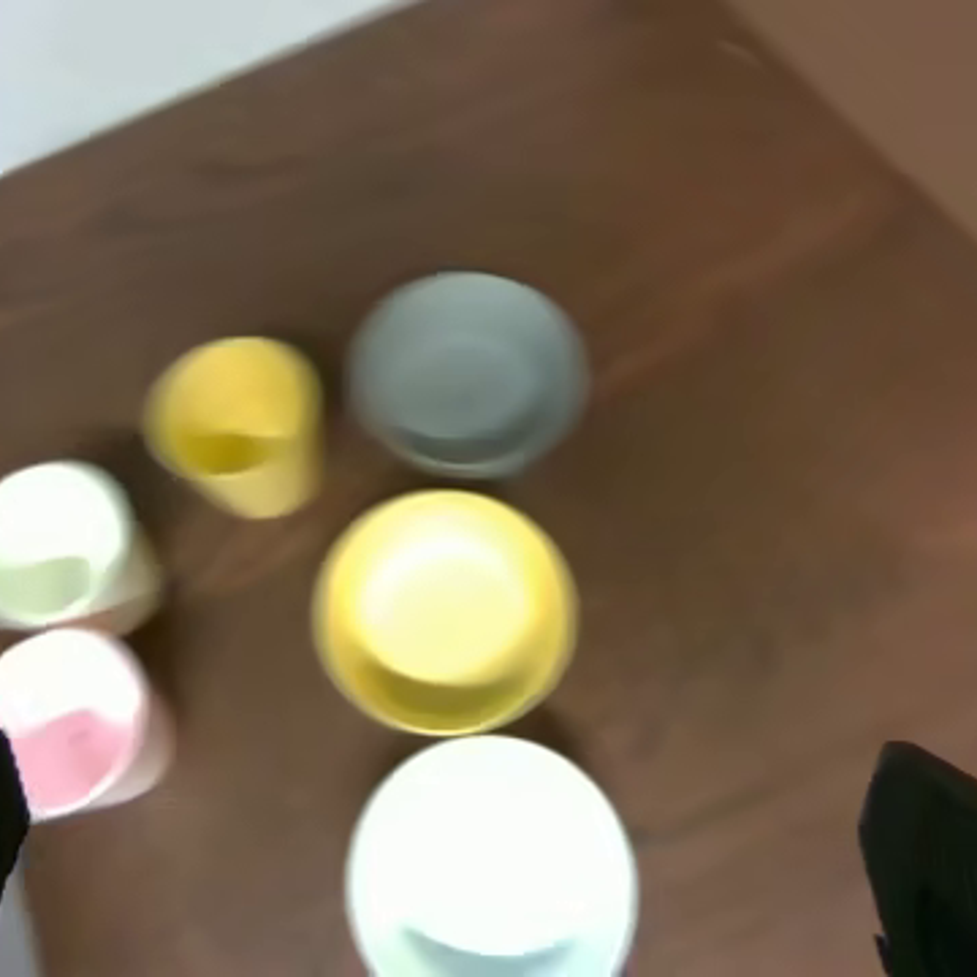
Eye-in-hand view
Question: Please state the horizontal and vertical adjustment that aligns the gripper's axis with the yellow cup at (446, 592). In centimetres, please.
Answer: right by 0.7 cm / down by 17.5 cm

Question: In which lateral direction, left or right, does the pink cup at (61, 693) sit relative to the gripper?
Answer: left

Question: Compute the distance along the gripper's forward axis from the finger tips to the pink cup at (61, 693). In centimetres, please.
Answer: approximately 26.6 cm

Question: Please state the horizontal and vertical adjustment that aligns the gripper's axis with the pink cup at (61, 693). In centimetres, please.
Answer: left by 17.7 cm / down by 19.3 cm

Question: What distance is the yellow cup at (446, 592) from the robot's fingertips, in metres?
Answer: approximately 0.374 m

